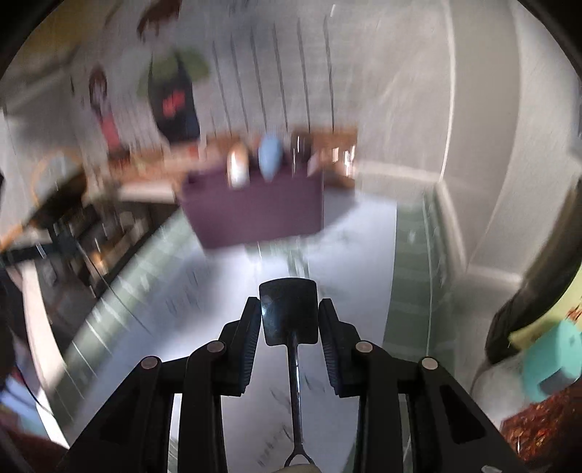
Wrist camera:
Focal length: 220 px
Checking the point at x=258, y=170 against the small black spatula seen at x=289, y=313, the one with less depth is the small black spatula seen at x=289, y=313.
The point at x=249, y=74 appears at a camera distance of 29.1 centimetres.
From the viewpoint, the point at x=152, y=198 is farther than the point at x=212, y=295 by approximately 24.3 centimetres.
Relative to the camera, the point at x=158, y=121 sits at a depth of 42.1 centimetres.
